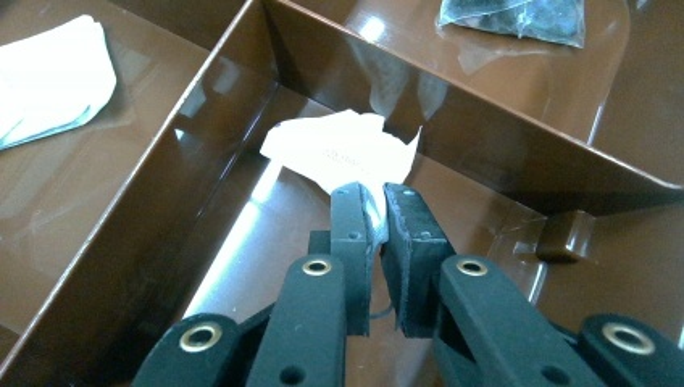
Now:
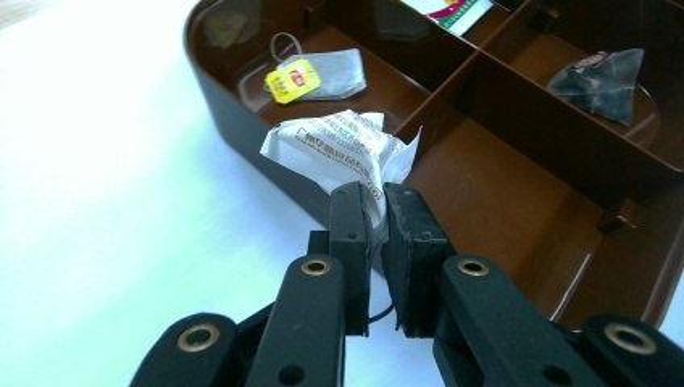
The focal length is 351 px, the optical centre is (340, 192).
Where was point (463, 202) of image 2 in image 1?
hidden
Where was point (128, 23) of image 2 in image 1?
out of view
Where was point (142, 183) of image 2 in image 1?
out of view
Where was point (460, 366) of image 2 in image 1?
on the gripper
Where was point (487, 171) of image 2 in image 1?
hidden
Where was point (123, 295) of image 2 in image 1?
out of view
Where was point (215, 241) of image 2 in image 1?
out of view
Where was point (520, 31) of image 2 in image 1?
out of view
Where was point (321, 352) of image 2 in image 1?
on the gripper
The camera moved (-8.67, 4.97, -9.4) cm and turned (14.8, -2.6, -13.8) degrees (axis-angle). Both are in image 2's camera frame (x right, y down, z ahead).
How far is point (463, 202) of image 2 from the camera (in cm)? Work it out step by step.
Same point in image 1: hidden, so can't triangulate
Depth ≈ 20.8 cm
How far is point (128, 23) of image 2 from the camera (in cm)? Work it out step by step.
Same point in image 1: out of view, so can't triangulate
Depth ≈ 25.6 cm
